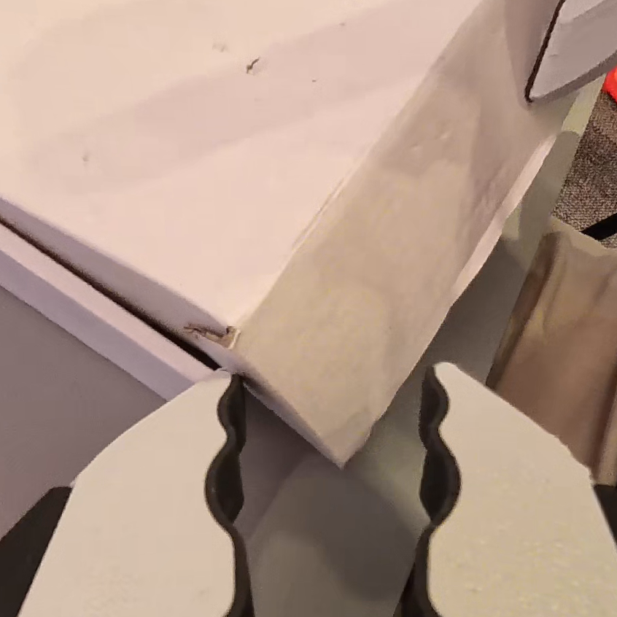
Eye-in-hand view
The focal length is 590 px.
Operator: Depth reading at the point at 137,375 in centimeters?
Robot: It's roughly 18.0 cm from the lens.
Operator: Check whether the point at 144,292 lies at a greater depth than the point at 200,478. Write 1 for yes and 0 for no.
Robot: 1
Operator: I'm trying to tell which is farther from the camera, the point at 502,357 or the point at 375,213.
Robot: Probably the point at 502,357.
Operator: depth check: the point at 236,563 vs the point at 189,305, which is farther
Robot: The point at 189,305.
